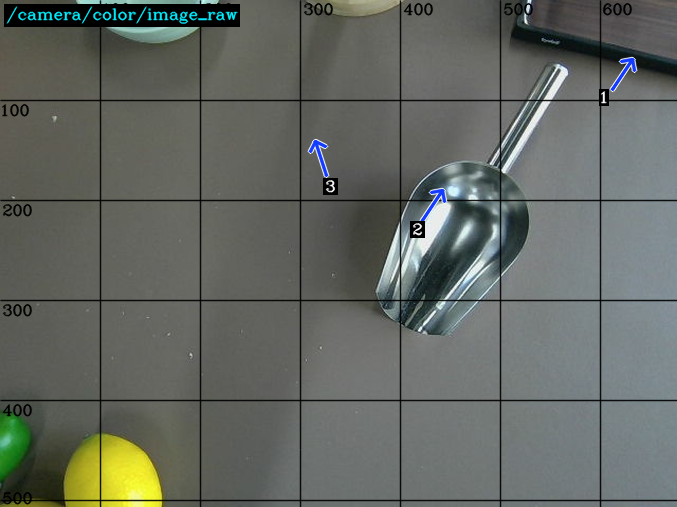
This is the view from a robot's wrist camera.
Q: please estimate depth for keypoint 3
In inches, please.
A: 17.5 inches.
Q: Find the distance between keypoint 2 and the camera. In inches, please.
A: 15.9 inches.
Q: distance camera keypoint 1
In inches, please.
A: 17.1 inches.
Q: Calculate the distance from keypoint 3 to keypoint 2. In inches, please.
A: 4.9 inches.
